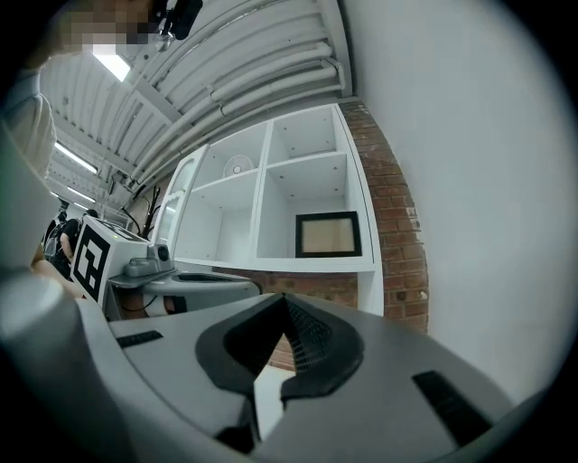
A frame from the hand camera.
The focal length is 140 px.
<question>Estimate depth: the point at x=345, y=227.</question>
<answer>31.0 centimeters</answer>
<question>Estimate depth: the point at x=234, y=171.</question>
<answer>58.5 centimeters</answer>
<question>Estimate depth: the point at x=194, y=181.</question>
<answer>58.1 centimeters</answer>
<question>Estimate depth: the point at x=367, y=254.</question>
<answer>25.8 centimeters</answer>
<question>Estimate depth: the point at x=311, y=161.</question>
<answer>39.0 centimeters</answer>
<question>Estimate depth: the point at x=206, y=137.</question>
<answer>115.6 centimeters</answer>
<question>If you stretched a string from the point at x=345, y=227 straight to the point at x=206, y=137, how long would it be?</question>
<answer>161.2 centimeters</answer>
